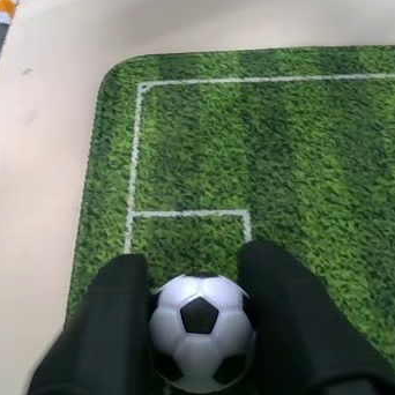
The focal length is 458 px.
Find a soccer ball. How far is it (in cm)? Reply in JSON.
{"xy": [202, 330], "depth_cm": 7.7}
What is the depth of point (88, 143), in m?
0.13
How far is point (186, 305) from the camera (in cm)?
7.9
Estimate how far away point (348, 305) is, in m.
0.10
